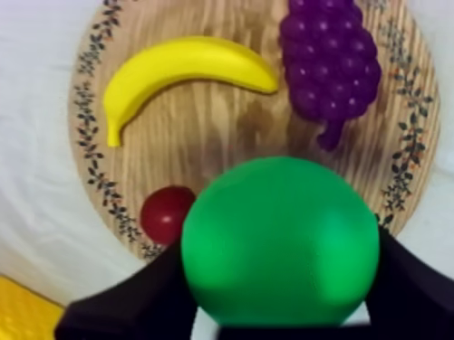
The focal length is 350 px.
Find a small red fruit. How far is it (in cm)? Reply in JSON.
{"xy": [167, 214], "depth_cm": 26.5}
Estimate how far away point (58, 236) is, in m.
0.34
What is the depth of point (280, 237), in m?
0.10
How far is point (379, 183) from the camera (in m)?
0.28
